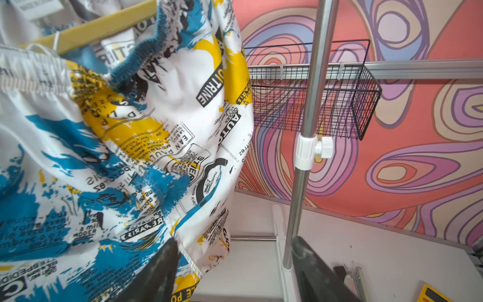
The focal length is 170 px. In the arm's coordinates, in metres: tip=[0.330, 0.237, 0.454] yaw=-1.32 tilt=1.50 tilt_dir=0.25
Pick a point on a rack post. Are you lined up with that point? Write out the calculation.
Rack post: at (326, 16)
Going straight down, the gripper lands: below the image
Error right in the image ≈ 0.101 m
Error up in the image ≈ 0.157 m
Image right, in the arm's axes = (cos(yaw), sin(yaw)) = (cos(-1.32), sin(-1.32)) = (0.248, -0.969)
Image up, in the arm's axes = (-sin(yaw), cos(yaw)) = (0.969, 0.248)
Move = error right * image right + error up * image up = 0.101 * (0.248, -0.969) + 0.157 * (0.969, 0.248) = (0.177, -0.059) m
Goal = tip + move = (0.330, 0.237) + (0.177, -0.059) = (0.507, 0.178) m
Distance to move = sqrt(0.177^2 + (-0.059)^2) = 0.187 m
Lined up (within 0.02 m)? 0.187 >= 0.02, so no
